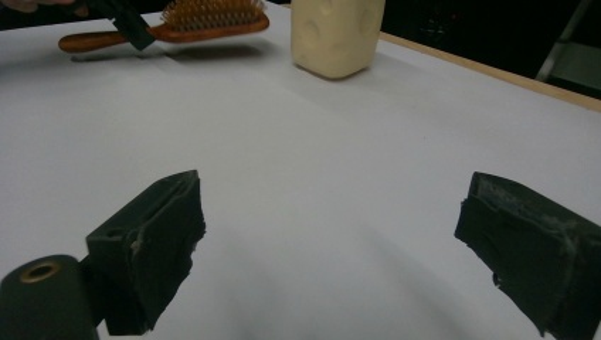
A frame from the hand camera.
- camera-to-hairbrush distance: 13.9in
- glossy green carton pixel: Not in this picture
